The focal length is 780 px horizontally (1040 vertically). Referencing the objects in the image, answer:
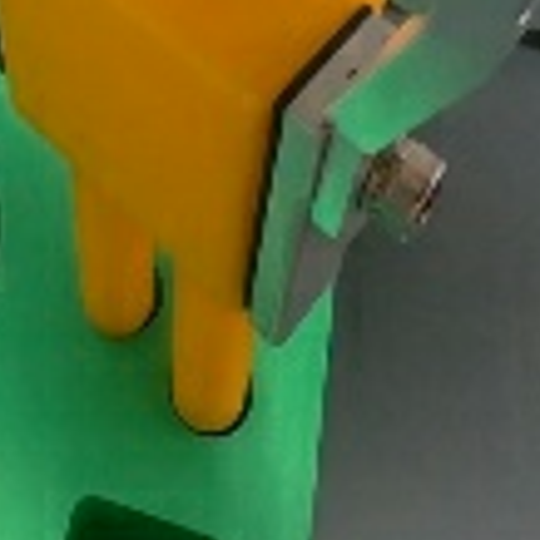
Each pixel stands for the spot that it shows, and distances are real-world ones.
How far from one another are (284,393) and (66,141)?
0.275ft

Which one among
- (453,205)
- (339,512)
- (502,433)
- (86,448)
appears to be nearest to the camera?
(86,448)

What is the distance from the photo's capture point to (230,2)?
119 millimetres

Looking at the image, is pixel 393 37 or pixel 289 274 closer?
pixel 393 37

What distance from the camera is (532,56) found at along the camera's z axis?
367 mm

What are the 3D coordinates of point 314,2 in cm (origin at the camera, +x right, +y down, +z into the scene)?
(0.6, -3.0, 12.1)

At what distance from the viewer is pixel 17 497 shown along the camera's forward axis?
177 millimetres

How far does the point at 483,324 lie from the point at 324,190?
0.625 ft

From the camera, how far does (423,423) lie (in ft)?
0.890

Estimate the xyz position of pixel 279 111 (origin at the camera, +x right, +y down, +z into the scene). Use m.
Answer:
(0.001, -0.017, 0.115)

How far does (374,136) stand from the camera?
0.356 ft

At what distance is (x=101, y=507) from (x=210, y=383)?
0.119 ft

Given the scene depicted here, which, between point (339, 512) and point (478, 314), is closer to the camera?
point (339, 512)

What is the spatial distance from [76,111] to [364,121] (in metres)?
0.058

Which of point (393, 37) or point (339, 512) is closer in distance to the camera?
point (393, 37)

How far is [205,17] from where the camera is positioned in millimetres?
117

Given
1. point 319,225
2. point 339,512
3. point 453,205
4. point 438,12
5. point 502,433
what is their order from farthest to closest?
point 453,205 > point 502,433 > point 339,512 > point 319,225 > point 438,12

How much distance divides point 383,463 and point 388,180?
152mm

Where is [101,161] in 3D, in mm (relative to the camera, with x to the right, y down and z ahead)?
(-32, -16, 144)

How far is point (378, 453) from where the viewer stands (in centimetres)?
26.3

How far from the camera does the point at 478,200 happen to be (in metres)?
0.322

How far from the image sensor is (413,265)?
30.1cm

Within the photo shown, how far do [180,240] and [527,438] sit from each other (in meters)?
0.175
